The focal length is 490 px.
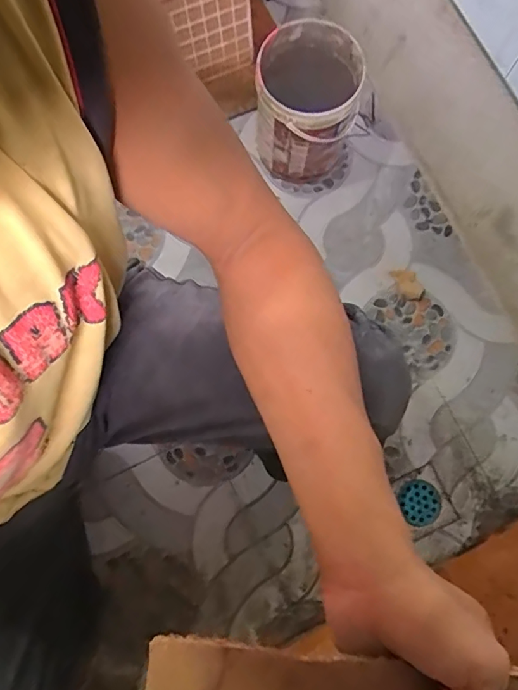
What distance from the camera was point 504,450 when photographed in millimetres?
866

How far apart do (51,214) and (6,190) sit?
0.025m

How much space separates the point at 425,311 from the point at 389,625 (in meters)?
0.719

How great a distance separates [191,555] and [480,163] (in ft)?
2.664

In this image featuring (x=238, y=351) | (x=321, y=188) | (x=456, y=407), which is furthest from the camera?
(x=321, y=188)

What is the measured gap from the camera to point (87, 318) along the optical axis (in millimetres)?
294

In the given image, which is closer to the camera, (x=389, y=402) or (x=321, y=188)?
(x=389, y=402)

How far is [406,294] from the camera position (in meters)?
0.927

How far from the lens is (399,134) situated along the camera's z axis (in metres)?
1.011

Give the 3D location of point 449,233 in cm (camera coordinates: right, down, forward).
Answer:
(37.4, -21.9, 96.3)

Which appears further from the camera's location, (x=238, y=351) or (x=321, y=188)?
(x=321, y=188)

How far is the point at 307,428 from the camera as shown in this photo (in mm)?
307

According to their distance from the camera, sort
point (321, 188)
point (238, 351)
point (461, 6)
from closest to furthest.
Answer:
point (238, 351) < point (461, 6) < point (321, 188)

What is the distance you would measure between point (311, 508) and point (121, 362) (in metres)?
0.245

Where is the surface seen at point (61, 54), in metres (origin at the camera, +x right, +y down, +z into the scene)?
(-0.075, -0.110, 0.186)

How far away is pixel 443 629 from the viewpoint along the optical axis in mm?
253

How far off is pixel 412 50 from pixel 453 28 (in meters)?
0.123

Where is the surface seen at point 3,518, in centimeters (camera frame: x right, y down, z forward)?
(-26.4, 17.9, 50.6)

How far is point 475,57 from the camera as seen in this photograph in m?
0.766

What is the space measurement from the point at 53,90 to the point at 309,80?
815 mm

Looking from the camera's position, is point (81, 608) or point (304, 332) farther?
point (81, 608)

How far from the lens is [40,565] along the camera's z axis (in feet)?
1.941

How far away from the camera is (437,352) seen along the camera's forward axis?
2.965ft
